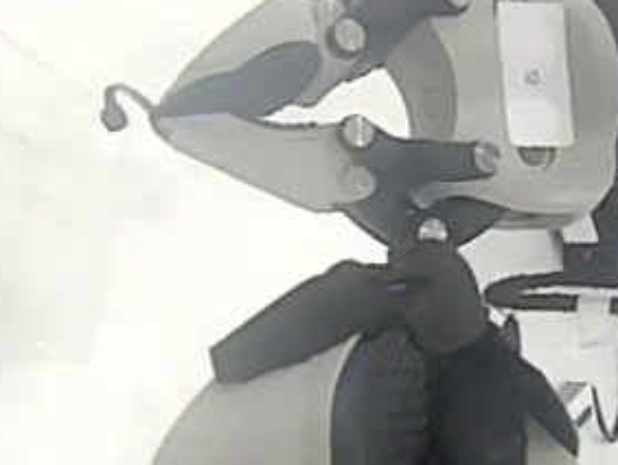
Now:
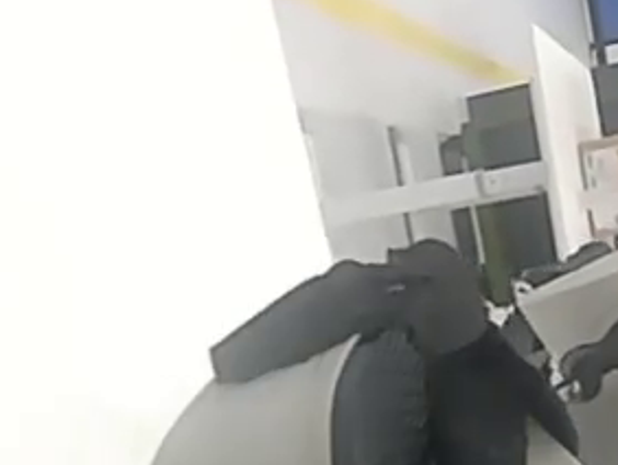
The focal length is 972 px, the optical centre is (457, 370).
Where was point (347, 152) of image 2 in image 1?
out of view
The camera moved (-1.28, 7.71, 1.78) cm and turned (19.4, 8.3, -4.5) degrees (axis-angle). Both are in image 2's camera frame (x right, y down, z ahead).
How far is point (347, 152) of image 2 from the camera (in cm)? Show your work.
Match in image 1: out of view, so can't triangulate
Depth ≈ 258.4 cm
